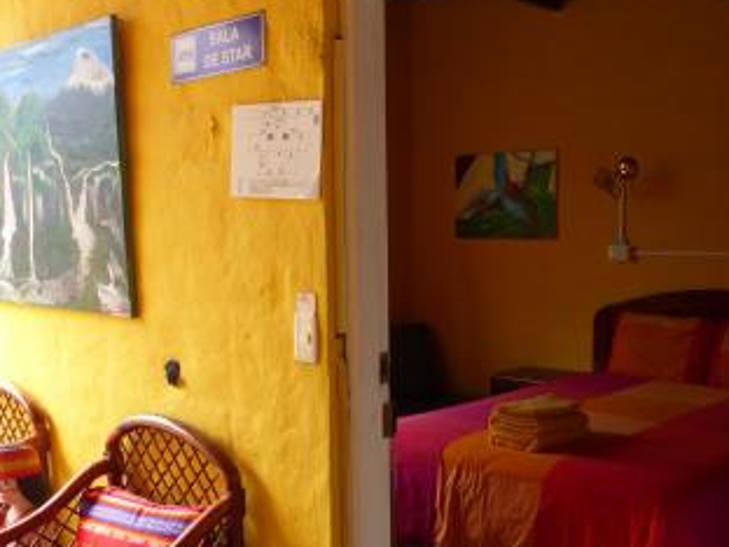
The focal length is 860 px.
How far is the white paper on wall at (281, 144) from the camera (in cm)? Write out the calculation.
Opposite edges: (275, 101), (276, 199)
Real size ≈ 21.0 cm
Apparent size = √((276 - 275)² + (199 - 101)²) = 98 px
Depth = focal length × real size / apparent size = 860 × 21.0 / 98 = 184.3 cm
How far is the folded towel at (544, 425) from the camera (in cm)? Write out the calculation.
Opposite edges: (487, 425), (589, 425)
Real size ≈ 35.8 cm
Apparent size = 589 - 487 = 102 px
Depth = focal length × real size / apparent size = 860 × 35.8 / 102 = 301.8 cm
